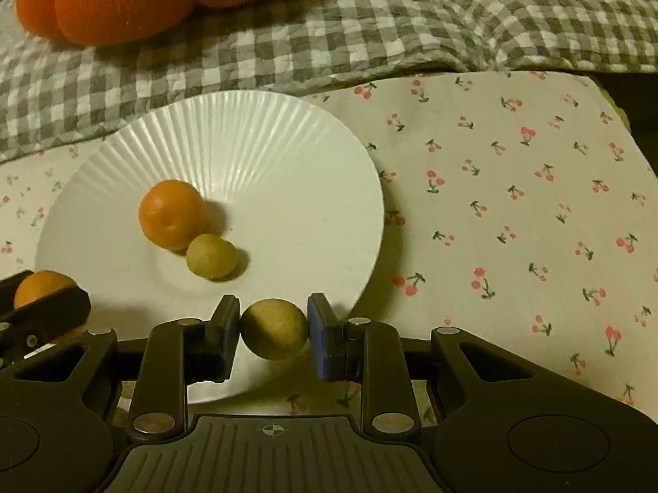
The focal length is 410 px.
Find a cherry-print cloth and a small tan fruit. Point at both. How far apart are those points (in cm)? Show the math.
Cherry-print cloth: pixel (520, 211), depth ≈ 22.8 cm
Small tan fruit: pixel (212, 257), depth ≈ 22.6 cm
Difference in the image plane ≈ 19.4 cm
Depth difference = 22.8 - 22.6 = 0.2 cm
Distance = √(difference in the image plane² + depth difference²) = √(19.4² + 0.2²) = 19.4 cm
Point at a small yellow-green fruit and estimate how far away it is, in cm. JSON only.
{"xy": [274, 329], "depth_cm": 12.3}
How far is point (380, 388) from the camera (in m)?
0.068
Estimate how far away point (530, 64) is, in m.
0.283
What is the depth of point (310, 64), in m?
0.317
